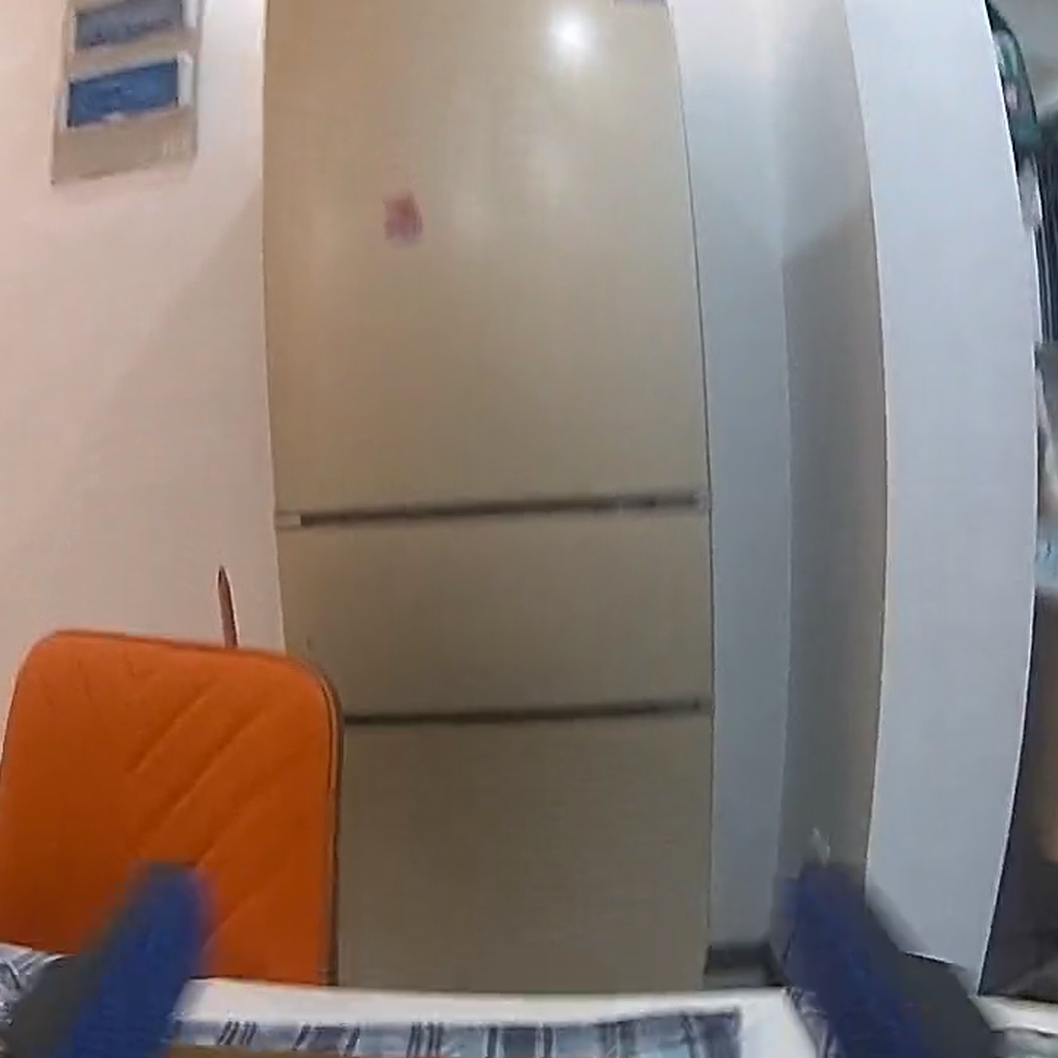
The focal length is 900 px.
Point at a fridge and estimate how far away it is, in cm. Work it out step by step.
Pixel: (480, 212)
Edges: (274, 462), (704, 440)
Apparent size = sqrt((704 - 274)**2 + (462 - 440)**2) = 431 px
Physical size ~ 50.8 cm
Distance from the camera = focal length * physical size / apparent size = 900 * 50.8 / 431 = 106.1 cm
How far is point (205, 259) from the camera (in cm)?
148.0
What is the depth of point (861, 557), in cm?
120.1
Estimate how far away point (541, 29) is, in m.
0.928
